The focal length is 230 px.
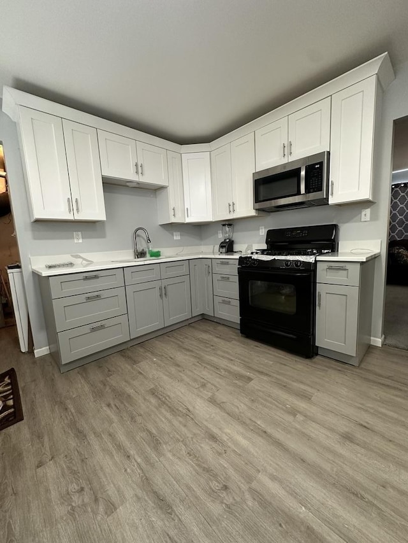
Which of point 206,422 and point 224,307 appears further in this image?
point 224,307

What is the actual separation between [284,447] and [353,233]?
1.96m

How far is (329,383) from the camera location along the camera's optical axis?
1.69 metres

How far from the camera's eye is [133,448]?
1246 mm

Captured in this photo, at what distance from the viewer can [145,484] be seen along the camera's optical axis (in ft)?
3.46

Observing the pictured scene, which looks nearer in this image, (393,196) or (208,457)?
(208,457)

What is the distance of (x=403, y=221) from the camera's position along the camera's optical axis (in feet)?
17.7

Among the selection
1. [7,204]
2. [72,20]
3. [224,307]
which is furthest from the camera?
[7,204]

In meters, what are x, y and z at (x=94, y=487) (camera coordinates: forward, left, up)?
(1.05, 0.51, -1.00)

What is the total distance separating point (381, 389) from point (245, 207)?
6.92ft

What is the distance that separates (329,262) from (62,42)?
2.50m

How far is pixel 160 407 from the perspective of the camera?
5.07 feet

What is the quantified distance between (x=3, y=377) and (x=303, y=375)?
2555 mm

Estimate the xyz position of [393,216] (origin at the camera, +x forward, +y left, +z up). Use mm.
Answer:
(5551, -4635, 1340)

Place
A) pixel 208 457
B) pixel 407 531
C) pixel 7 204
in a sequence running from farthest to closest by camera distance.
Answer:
pixel 7 204
pixel 208 457
pixel 407 531

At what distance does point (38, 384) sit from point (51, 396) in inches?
10.7

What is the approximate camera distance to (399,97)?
1.95 meters

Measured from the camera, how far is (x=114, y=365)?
6.98ft

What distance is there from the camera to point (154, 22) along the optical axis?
1.43 meters

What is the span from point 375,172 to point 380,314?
1.33 metres

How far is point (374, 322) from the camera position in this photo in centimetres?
223

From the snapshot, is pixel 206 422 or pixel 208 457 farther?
pixel 206 422

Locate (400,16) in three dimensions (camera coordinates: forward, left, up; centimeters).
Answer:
(148, -128, 166)
